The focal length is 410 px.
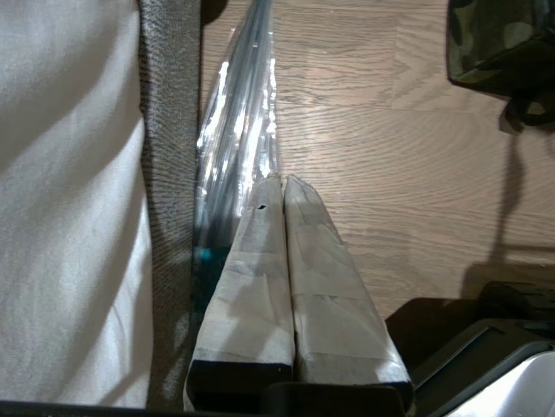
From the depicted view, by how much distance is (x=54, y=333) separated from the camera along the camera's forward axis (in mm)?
136

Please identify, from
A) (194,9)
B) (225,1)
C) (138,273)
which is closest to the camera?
(138,273)

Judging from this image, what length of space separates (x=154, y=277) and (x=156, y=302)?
24 millimetres

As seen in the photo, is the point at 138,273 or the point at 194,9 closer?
the point at 138,273

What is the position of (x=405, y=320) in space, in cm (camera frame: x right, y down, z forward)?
(18.0, 16.0, 59.6)

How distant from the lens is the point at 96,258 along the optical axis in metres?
0.164

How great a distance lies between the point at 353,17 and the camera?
0.570 m

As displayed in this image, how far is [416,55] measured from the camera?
0.578 meters

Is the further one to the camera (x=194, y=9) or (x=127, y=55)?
(x=194, y=9)

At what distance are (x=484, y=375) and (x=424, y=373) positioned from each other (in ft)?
0.240

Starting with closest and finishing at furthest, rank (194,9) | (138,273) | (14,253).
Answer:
(14,253)
(138,273)
(194,9)

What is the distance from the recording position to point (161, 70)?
0.271 meters

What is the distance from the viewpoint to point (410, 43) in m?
0.577

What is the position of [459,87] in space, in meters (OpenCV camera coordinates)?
(0.250, -0.168, 0.584)

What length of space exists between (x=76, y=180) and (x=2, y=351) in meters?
0.070

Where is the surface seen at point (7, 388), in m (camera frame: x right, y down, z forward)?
(-0.080, 0.053, 0.111)

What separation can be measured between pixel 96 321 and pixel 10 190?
8.0 cm

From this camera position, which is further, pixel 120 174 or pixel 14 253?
pixel 120 174

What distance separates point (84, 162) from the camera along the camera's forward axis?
0.160 m

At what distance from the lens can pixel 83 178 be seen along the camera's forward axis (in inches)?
6.38

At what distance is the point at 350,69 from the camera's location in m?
0.573

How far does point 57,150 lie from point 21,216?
1.14 inches

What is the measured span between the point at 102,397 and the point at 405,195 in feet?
1.617
